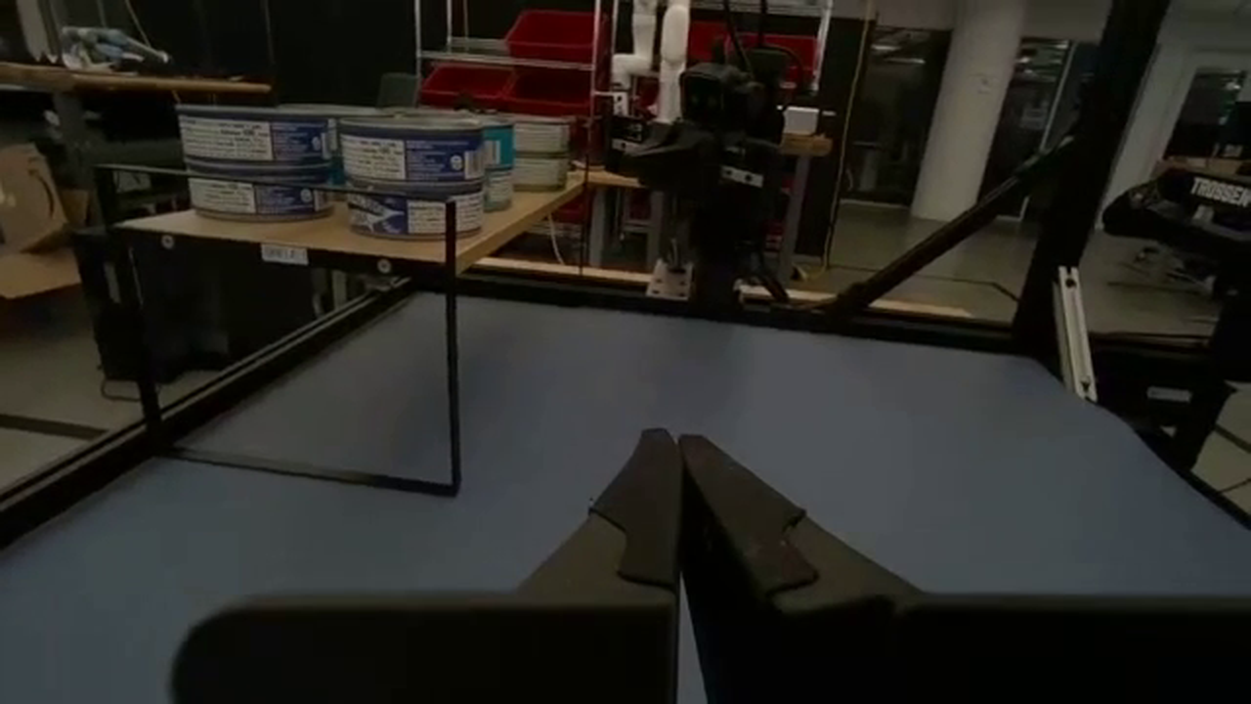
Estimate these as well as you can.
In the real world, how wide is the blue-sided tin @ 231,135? 3.3 cm
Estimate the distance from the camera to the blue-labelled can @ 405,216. 37.3 cm
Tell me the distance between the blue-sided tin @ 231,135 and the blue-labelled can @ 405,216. 11.5 cm
